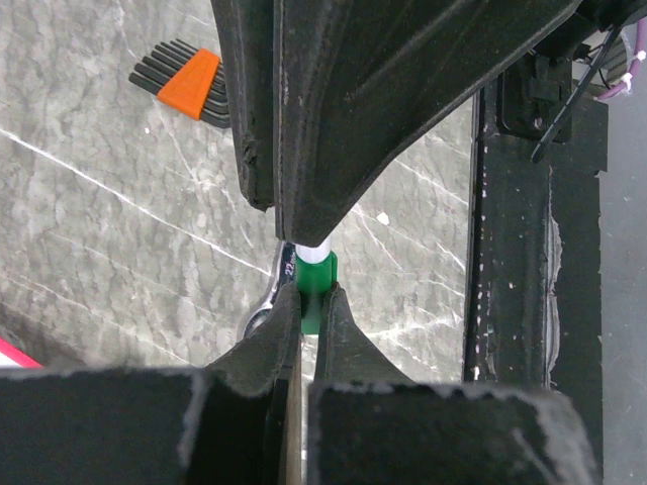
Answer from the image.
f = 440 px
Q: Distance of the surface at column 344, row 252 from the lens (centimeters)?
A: 32.6
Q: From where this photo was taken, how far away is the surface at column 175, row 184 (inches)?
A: 12.1
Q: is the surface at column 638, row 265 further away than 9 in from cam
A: yes
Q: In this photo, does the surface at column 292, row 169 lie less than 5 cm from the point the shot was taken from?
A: no
